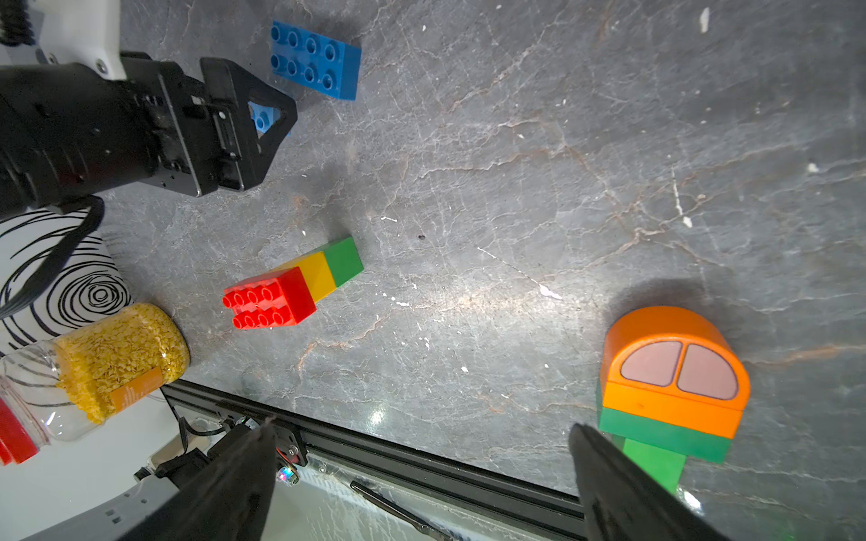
(1) How far away does the blue brick near (x=311, y=59) sit from the point where this was shot, in cm? Answer in a sentence.
Solution: Looking through the camera, the blue brick near (x=311, y=59) is about 21.1 cm away.
(2) Length of the blue brick near (x=311, y=59) (longest side), in cm? Answer in a sentence.
Solution: The maximum extent of the blue brick near (x=311, y=59) is roughly 6.6 cm.
